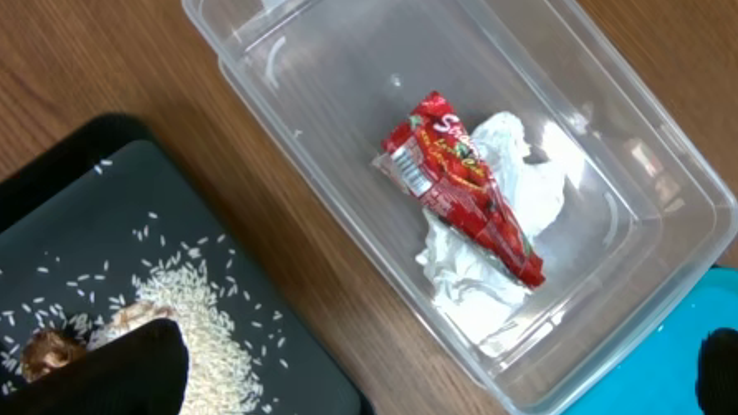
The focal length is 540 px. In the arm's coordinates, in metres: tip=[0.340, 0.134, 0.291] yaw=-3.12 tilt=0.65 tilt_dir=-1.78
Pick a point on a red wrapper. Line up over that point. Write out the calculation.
Red wrapper: at (431, 159)
Where the gripper would land: (371, 279)
Offset right in the picture ≈ 0.032 m
Offset up in the picture ≈ 0.076 m
Picture right, in the arm's axes = (cos(yaw), sin(yaw)) = (cos(-3.12), sin(-3.12)) = (-1.000, -0.022)
Picture up, in the arm's axes = (-sin(yaw), cos(yaw)) = (0.022, -1.000)
Move = offset right × picture right + offset up × picture up = 0.032 × (-1.000, -0.022) + 0.076 × (0.022, -1.000) = (-0.030, -0.077) m
New position = tip + move = (0.340, 0.134) + (-0.030, -0.077) = (0.310, 0.057) m
Length of the move = √((-0.030)² + (-0.077)²) = 0.083 m
Lined up to begin with (within 0.02 m)? 0.083 ≥ 0.02, so no
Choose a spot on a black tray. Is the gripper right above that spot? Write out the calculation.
Black tray: at (55, 222)
Where the gripper would land: (371, 279)
Offset right in the picture ≈ -0.212 m
Offset up in the picture ≈ 0.037 m
Picture right, in the arm's axes = (cos(yaw), sin(yaw)) = (cos(-3.12), sin(-3.12)) = (-1.000, -0.022)
Picture up, in the arm's axes = (-sin(yaw), cos(yaw)) = (0.022, -1.000)
Move = offset right × picture right + offset up × picture up = -0.212 × (-1.000, -0.022) + 0.037 × (0.022, -1.000) = (0.213, -0.032) m
New position = tip + move = (0.340, 0.134) + (0.213, -0.032) = (0.553, 0.102) m
Length of the move = √(0.213² + (-0.032)²) = 0.215 m
Lined up (within 0.02 m)? 0.215 ≥ 0.02, so no
